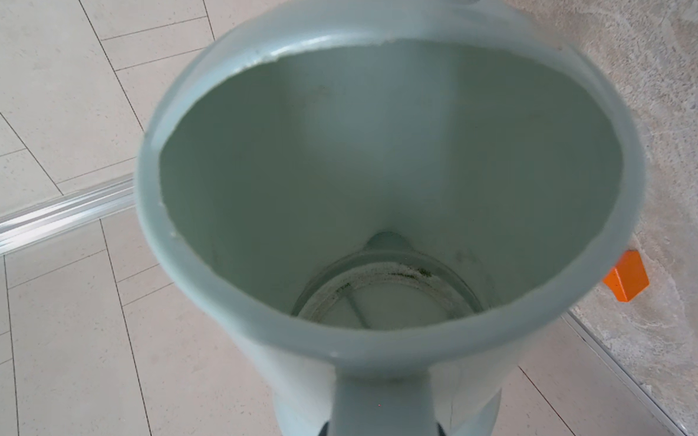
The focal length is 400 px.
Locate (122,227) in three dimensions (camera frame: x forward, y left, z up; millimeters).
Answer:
(586, 311, -11)

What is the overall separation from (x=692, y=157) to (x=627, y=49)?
8.1 centimetres

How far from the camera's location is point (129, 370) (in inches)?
18.26

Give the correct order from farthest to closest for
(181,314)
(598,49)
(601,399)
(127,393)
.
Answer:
(181,314)
(127,393)
(601,399)
(598,49)

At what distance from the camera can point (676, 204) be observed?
259 mm

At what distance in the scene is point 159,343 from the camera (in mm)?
481

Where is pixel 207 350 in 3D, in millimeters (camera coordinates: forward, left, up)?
(473, 159, -141)

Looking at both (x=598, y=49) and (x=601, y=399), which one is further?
(x=601, y=399)

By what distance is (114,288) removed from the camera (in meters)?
0.528

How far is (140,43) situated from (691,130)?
57.0 cm

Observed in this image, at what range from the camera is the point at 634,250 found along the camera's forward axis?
11.76 inches

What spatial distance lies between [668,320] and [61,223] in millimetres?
710

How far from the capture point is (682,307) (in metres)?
0.282

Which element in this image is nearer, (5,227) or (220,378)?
(220,378)

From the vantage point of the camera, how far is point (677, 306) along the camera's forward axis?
285 millimetres

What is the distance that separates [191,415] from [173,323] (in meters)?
0.109

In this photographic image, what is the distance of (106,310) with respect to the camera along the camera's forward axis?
1.675 feet

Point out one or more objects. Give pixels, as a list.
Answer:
- pale blue watering can (388, 183)
